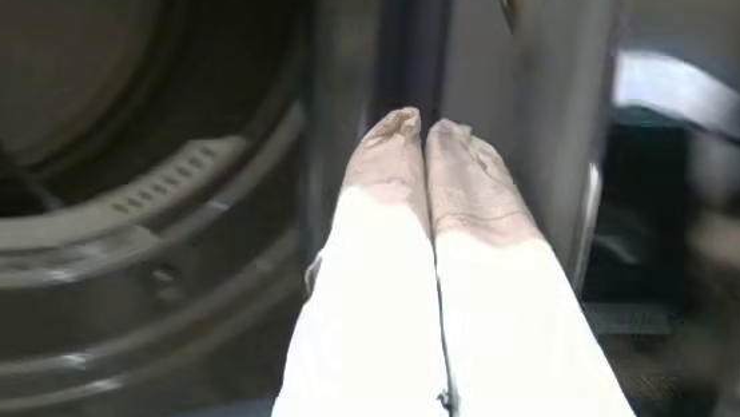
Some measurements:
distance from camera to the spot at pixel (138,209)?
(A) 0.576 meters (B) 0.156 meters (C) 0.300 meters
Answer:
A
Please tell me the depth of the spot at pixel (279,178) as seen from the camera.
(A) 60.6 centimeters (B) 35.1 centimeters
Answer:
A
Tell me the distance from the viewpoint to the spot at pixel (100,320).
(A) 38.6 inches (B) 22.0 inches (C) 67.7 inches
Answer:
B
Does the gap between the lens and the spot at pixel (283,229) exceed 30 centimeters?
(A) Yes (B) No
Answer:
A
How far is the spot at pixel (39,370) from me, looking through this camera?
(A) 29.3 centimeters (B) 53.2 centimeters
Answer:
B
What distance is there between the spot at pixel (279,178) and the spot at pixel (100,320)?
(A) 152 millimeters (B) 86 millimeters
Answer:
A
